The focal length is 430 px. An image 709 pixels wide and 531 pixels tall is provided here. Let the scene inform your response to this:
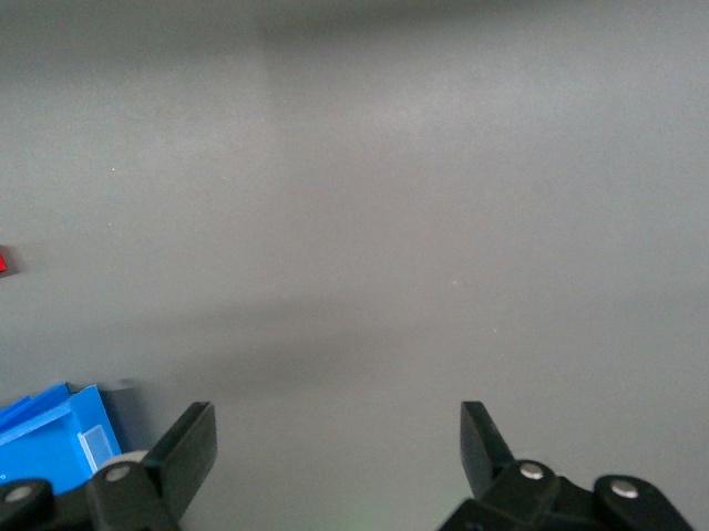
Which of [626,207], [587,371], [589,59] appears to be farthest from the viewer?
[587,371]

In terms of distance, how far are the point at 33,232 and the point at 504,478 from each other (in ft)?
2.13

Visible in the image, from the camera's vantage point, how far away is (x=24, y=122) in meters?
0.52

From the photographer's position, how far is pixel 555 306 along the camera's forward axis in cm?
56.3

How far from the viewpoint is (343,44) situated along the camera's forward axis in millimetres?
498

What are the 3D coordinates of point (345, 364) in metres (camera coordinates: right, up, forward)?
(-0.017, -0.133, 0.585)

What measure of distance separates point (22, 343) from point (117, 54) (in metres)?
0.41

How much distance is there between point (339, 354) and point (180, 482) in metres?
0.46

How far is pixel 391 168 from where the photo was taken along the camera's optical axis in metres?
0.53

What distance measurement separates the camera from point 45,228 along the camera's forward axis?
55.1cm

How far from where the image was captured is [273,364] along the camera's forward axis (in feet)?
1.93

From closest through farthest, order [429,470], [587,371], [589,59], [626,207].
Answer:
1. [589,59]
2. [626,207]
3. [587,371]
4. [429,470]

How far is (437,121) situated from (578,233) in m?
0.23

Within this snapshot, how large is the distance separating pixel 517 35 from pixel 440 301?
1.086 ft

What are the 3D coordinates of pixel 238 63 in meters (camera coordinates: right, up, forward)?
(-0.140, 0.241, 0.504)

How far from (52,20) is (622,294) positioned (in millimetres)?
777

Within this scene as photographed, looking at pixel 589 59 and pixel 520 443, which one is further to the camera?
pixel 520 443

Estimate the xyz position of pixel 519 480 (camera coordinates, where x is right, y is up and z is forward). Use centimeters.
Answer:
(3.8, -5.1, 10.0)

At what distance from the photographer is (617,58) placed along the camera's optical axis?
496mm

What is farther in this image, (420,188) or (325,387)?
(325,387)

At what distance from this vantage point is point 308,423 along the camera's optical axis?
60.6cm

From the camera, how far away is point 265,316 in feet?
1.88
